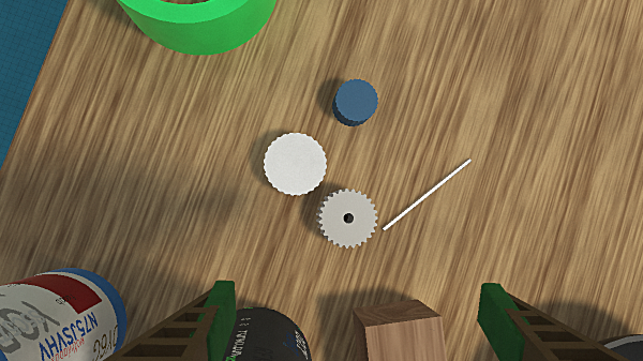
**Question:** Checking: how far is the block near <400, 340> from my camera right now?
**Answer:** ~22.8 centimeters

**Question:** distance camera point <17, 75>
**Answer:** ~107.9 centimeters

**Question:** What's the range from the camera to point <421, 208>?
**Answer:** ~27.4 centimeters

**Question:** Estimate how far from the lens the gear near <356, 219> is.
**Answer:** ~25.0 centimeters

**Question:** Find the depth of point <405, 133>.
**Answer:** ~27.5 centimeters

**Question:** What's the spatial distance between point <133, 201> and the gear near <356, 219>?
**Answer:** ~13.0 centimeters

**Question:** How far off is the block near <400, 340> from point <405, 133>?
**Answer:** ~12.2 centimeters

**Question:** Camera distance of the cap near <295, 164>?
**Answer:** ~25.1 centimeters

